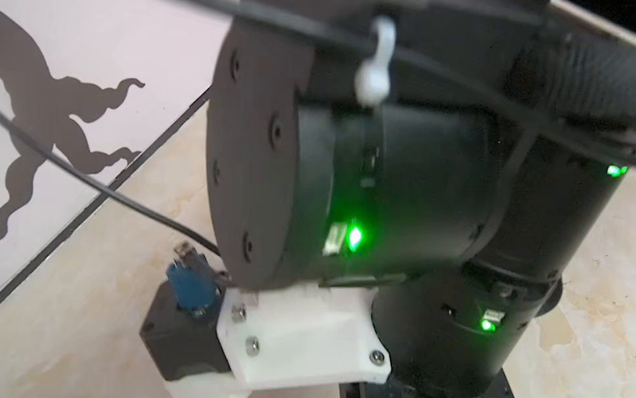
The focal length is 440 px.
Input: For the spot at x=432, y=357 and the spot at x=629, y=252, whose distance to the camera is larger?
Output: The spot at x=629, y=252
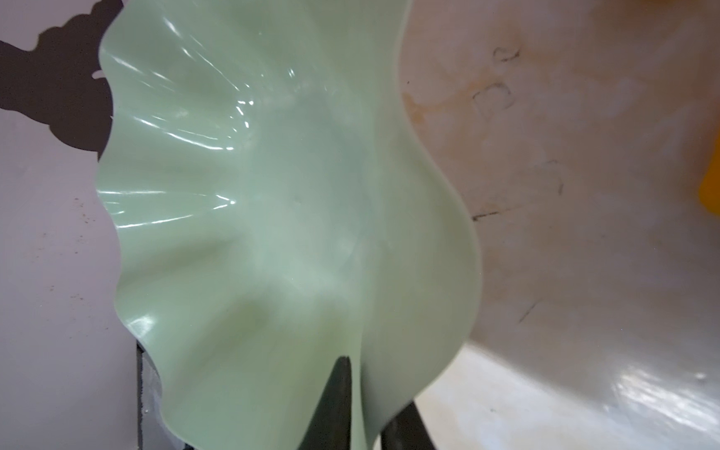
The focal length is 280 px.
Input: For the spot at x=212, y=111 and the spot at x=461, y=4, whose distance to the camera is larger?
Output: The spot at x=212, y=111
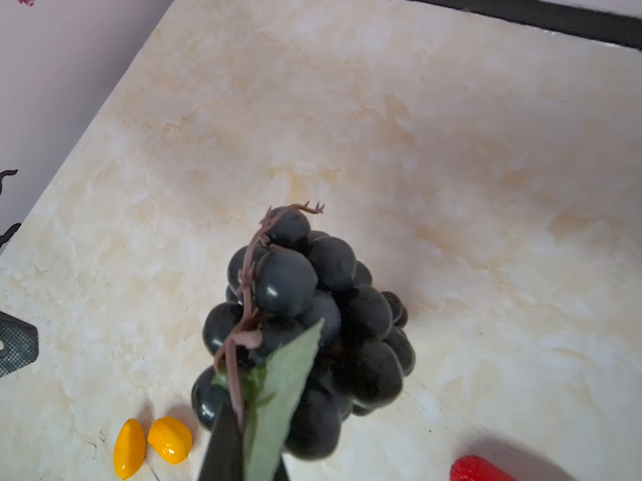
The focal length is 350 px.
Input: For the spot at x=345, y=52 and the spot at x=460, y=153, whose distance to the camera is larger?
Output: The spot at x=345, y=52
